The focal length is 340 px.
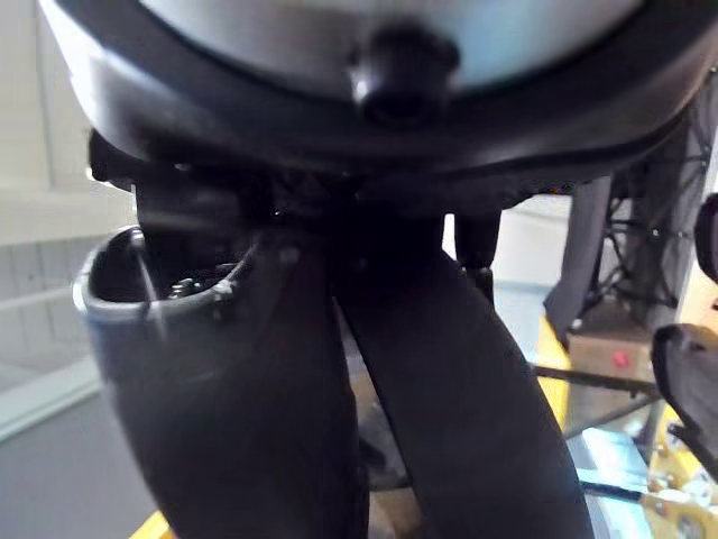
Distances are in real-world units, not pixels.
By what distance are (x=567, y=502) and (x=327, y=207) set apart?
0.079 m

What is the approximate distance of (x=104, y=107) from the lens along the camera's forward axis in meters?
0.050

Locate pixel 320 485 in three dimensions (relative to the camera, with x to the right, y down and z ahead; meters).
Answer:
(-0.008, 0.039, 0.063)

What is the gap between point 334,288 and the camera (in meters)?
0.068

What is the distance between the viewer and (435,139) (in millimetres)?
53

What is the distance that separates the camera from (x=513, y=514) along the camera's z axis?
7.1cm

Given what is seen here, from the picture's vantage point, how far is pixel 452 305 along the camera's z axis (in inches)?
2.66

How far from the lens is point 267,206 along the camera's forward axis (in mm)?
66

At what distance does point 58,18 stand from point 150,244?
3.6 cm

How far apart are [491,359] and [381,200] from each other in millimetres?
38

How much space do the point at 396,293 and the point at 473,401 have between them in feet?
0.088

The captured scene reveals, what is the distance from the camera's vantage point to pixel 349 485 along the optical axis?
67mm

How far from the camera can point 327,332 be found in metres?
0.062

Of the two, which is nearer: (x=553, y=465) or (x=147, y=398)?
(x=147, y=398)

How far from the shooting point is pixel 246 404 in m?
0.056

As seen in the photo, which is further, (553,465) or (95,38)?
(553,465)

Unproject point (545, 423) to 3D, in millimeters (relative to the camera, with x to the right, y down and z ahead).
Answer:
(39, 32, 74)

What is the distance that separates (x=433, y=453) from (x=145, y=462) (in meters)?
0.051

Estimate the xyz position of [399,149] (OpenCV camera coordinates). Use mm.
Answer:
(5, -20, 53)

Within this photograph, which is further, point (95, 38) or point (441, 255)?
point (441, 255)

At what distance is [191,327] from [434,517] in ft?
0.198
